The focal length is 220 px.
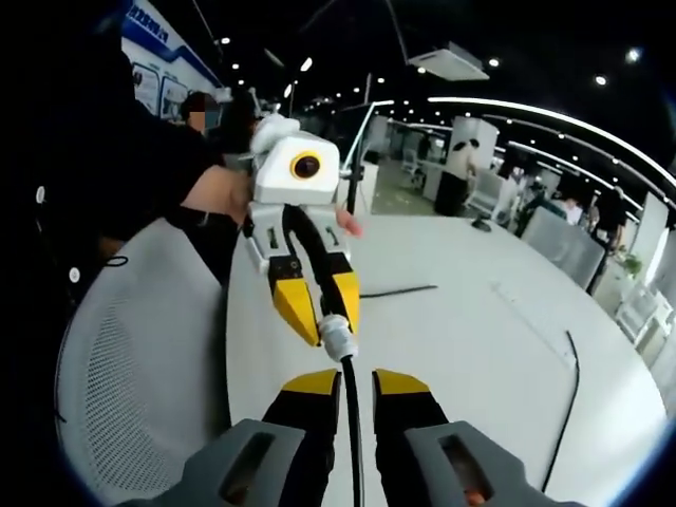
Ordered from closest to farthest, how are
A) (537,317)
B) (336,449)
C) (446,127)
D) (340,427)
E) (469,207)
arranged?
(336,449), (340,427), (537,317), (469,207), (446,127)

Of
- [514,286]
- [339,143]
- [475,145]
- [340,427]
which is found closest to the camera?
[340,427]

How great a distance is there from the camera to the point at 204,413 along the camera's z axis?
0.189m

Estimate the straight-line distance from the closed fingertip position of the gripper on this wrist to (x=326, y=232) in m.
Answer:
0.116

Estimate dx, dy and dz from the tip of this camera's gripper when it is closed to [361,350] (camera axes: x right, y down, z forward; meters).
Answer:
(0.016, 0.063, 0.178)

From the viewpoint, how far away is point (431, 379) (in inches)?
10.54

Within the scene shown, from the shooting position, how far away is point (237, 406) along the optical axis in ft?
0.658

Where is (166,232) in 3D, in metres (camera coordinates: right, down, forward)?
(-0.282, -0.047, 0.263)

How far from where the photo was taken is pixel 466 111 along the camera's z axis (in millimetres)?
4245

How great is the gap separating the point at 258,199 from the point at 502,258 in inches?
30.54

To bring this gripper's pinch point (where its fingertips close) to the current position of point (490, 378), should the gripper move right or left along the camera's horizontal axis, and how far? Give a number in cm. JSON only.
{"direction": "right", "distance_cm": 22.0}

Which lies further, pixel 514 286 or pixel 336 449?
pixel 514 286

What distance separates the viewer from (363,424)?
208 millimetres

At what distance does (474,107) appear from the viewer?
388.6 cm

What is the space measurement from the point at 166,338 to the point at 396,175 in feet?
17.741

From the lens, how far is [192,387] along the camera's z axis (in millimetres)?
203

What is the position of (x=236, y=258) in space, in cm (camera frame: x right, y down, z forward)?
(-24.7, -1.1, 45.4)

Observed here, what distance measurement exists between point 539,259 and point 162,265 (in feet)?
3.962

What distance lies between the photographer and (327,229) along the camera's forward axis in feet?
0.665

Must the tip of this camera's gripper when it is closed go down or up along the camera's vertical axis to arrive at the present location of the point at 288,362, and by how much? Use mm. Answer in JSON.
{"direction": "down", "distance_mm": 70}

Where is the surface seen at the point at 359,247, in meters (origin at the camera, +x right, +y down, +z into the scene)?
(0.030, -0.039, 0.562)

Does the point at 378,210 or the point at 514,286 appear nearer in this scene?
the point at 514,286

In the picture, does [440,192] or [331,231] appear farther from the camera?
[440,192]

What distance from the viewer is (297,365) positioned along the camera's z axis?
267 mm

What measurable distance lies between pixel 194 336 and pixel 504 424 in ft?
1.525

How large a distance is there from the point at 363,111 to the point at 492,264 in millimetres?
628

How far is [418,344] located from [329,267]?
0.746 ft
